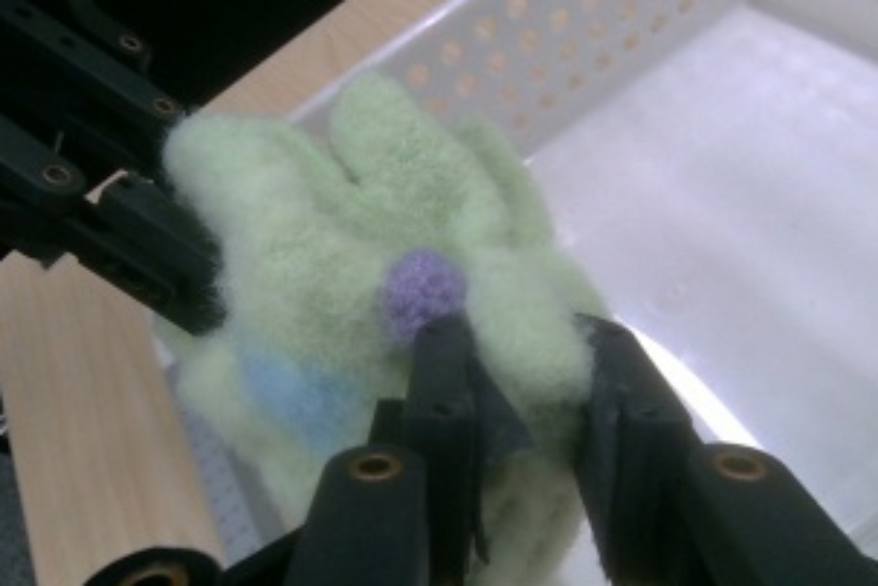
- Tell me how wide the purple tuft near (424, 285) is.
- 0.013 m
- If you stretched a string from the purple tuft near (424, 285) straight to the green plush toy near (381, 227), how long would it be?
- 0.016 m
